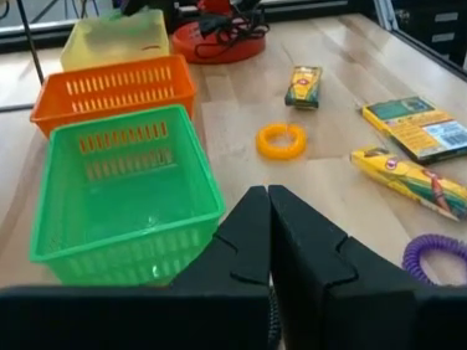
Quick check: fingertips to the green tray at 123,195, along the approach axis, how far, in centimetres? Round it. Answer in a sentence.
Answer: The axial distance from the jaws to the green tray at 123,195 is 21 cm.
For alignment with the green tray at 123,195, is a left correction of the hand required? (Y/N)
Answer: Y
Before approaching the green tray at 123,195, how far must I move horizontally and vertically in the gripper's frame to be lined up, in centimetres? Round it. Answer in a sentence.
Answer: Aligning the claw with the green tray at 123,195 in the gripper's frame takes 10 cm left and 11 cm down.
